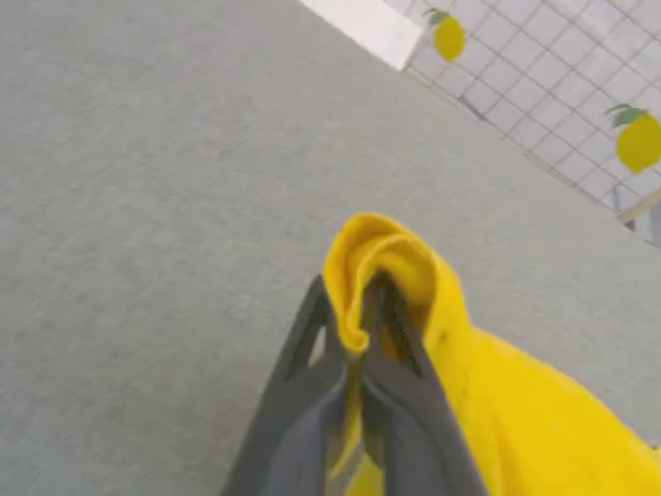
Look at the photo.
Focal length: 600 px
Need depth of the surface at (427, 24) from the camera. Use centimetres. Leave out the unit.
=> 88.9
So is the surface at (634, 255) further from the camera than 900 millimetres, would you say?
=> no
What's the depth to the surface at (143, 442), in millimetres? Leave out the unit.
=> 215
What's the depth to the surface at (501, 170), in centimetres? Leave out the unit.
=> 41.5
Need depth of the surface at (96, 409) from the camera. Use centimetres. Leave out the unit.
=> 21.4
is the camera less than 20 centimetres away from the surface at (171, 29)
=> no
